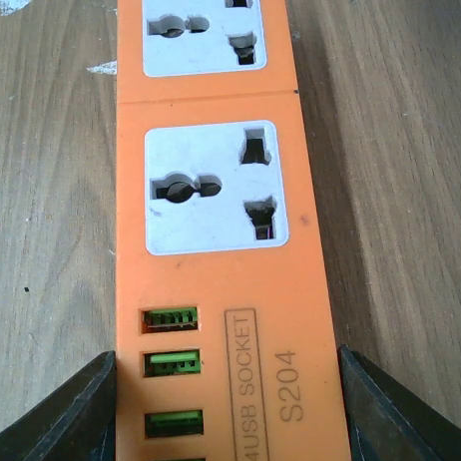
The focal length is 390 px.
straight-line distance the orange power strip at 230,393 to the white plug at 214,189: 49 mm
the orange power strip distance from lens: 82 mm
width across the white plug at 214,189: 33 mm
